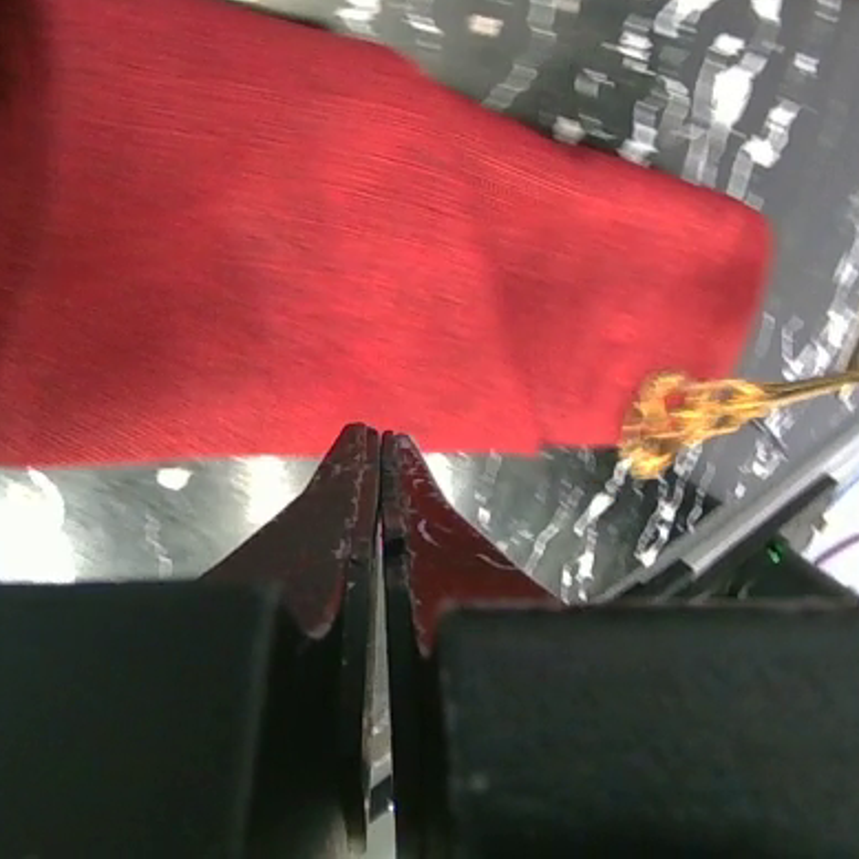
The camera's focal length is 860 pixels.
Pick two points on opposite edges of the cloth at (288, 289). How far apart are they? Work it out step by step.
True size: about 8.5 cm
Opposite edges: (239, 454), (362, 43)
Size in pixels = sqrt((362 - 239)^2 + (454 - 43)^2) = 429 px
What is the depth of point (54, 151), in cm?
11.6
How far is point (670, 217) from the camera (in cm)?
25.2
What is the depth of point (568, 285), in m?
0.239
